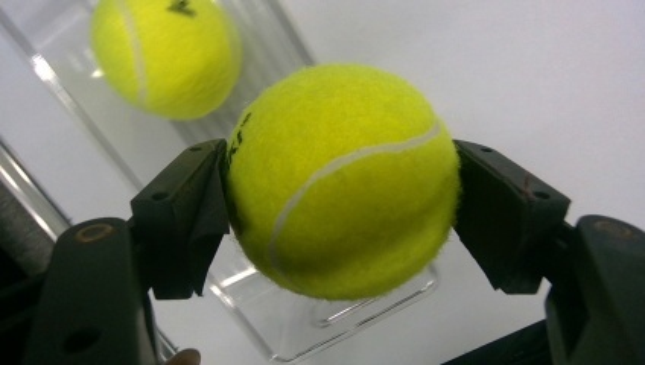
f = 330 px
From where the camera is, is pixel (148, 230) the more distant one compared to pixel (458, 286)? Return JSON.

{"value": false}

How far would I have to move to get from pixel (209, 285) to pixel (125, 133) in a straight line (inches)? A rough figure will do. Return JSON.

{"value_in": 5}

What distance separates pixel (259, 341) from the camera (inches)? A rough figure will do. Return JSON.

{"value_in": 10}

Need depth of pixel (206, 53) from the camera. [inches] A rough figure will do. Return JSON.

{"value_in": 6}

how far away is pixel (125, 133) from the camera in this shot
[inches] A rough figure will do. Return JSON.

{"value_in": 8}

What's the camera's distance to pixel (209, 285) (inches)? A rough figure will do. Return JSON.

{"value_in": 9}

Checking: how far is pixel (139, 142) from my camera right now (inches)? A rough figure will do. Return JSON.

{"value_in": 8}

